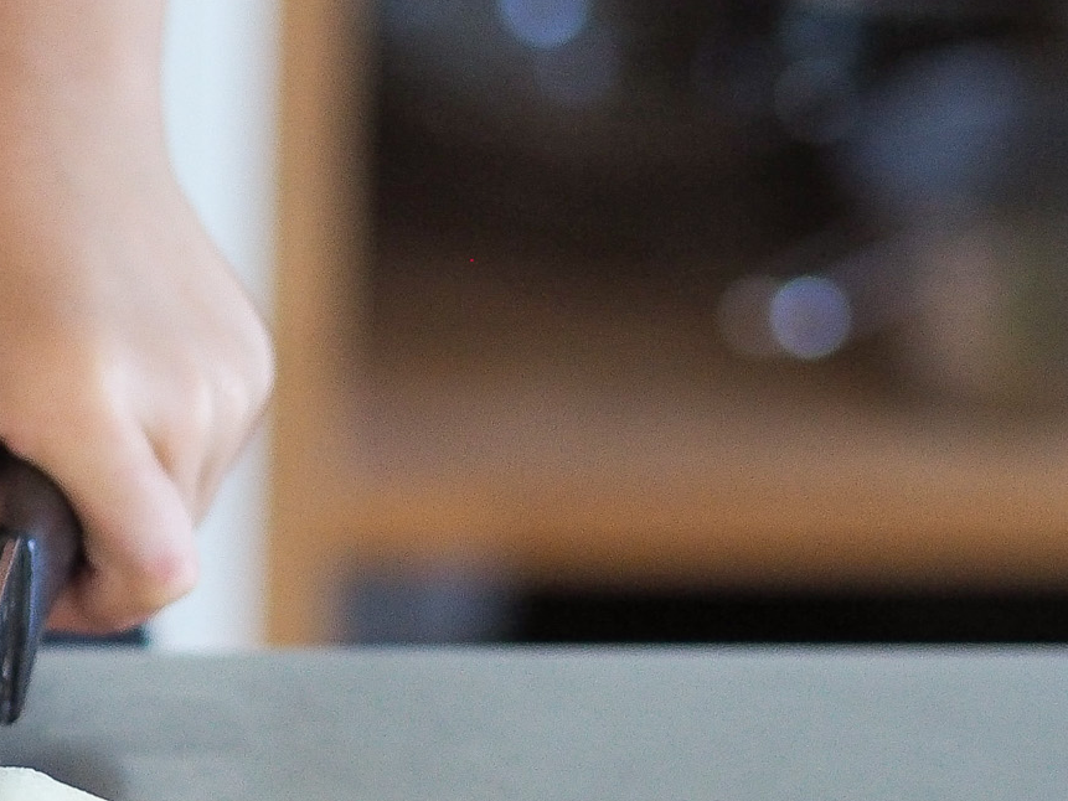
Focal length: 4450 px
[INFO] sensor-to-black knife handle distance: 27.0 inches
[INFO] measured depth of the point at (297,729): 30.5 inches
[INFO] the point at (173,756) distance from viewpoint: 30.1 inches
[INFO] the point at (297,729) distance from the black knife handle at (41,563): 4.1 inches
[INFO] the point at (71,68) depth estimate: 30.6 inches
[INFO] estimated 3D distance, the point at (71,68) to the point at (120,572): 4.2 inches
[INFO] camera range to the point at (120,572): 28.4 inches
